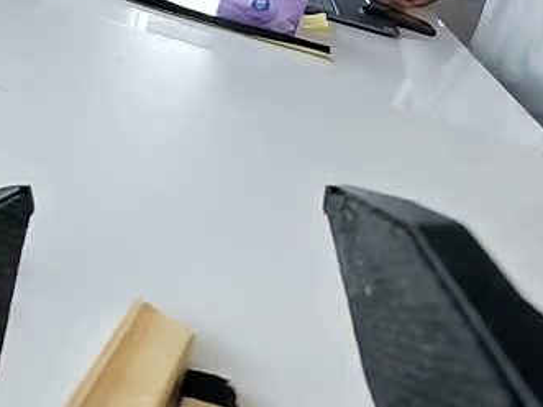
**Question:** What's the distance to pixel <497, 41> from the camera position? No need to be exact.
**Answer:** 97 cm.

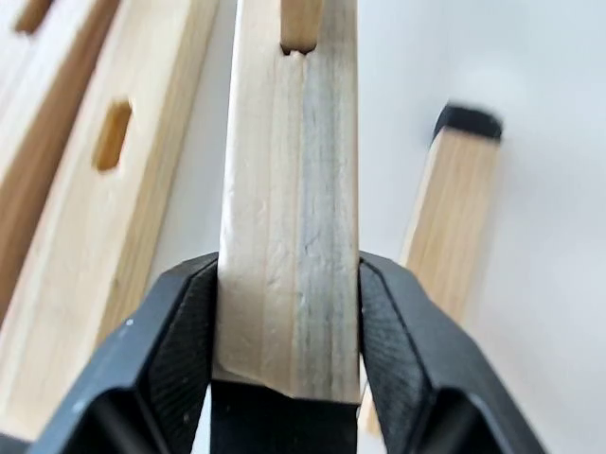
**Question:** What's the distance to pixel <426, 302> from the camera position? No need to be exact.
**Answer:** 6 cm.

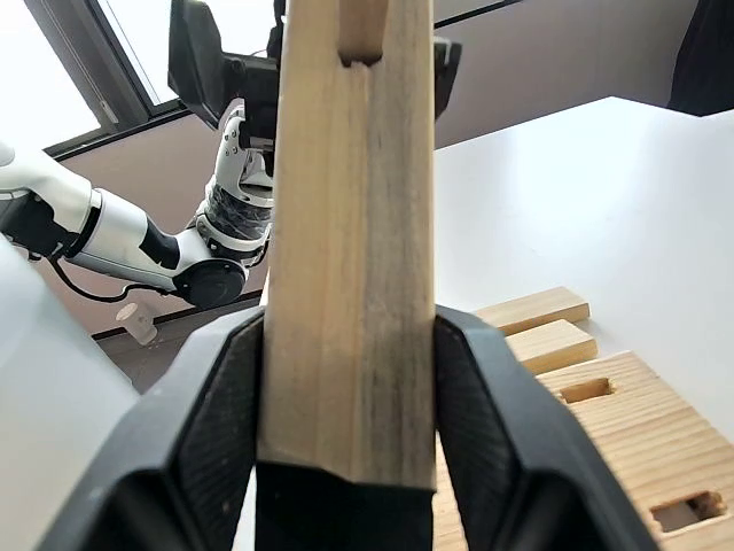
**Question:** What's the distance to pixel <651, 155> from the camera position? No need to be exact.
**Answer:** 52 cm.

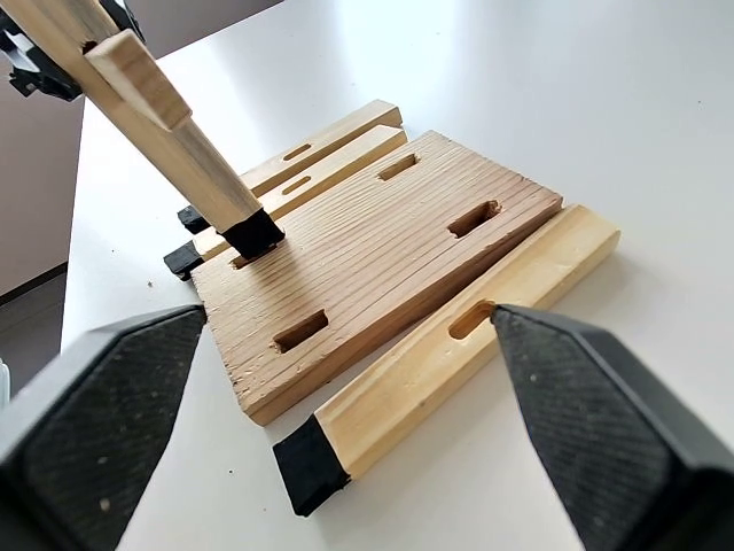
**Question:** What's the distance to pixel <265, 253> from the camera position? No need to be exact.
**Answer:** 26 cm.

